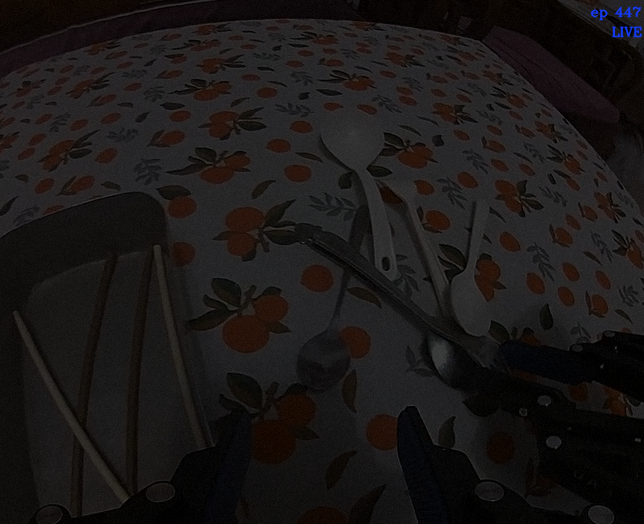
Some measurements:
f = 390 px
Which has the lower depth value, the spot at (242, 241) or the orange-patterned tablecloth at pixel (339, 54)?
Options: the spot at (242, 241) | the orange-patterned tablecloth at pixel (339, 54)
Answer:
the spot at (242, 241)
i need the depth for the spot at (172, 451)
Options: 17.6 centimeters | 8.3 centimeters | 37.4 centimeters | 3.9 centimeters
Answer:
17.6 centimeters
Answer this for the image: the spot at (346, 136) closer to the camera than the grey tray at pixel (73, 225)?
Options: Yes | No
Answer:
No
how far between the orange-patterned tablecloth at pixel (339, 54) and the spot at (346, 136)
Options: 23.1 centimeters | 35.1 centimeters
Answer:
23.1 centimeters
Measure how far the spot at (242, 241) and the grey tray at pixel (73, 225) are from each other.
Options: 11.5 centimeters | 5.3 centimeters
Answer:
11.5 centimeters
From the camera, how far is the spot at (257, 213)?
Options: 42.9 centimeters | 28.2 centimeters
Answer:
28.2 centimeters
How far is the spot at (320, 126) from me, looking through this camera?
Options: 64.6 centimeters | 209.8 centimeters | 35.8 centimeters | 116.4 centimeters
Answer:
35.8 centimeters
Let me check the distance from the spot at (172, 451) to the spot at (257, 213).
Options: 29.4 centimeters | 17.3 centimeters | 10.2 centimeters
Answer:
17.3 centimeters
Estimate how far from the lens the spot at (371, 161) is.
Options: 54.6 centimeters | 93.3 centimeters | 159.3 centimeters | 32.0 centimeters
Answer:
32.0 centimeters
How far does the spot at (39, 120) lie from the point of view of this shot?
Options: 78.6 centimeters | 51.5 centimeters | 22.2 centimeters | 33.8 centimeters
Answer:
33.8 centimeters
